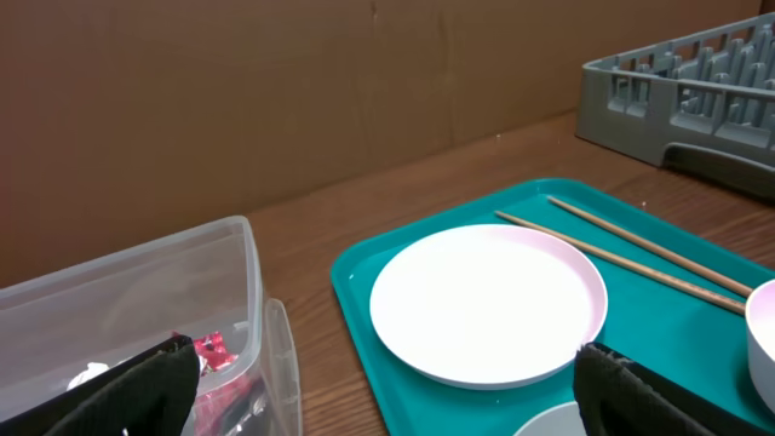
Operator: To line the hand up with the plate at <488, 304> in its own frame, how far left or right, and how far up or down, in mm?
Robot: 84 millimetres to the right; 137 millimetres down
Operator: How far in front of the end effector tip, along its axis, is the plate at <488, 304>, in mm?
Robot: 194 millimetres
